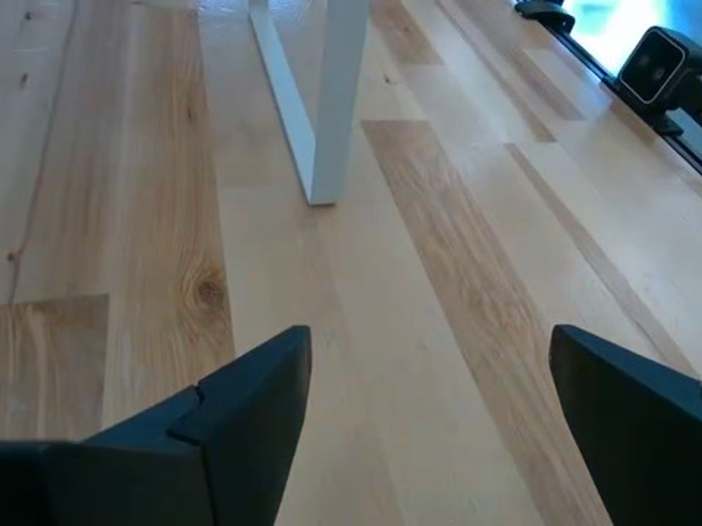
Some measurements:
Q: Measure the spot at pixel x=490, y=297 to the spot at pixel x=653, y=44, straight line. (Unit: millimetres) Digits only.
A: 291
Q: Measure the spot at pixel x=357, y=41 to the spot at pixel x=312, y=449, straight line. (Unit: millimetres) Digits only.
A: 156
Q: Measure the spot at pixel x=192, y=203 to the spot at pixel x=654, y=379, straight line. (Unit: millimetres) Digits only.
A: 221
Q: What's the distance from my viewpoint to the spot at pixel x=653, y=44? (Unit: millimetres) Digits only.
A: 359
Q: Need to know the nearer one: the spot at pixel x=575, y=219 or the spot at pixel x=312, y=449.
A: spot at pixel x=312, y=449
